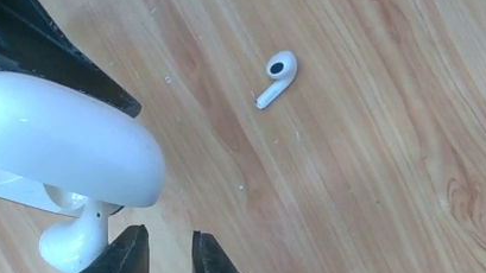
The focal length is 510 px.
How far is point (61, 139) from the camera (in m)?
0.106
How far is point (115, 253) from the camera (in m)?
0.118
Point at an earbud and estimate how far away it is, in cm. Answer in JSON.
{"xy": [283, 64], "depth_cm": 25.6}
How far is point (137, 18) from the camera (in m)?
0.265
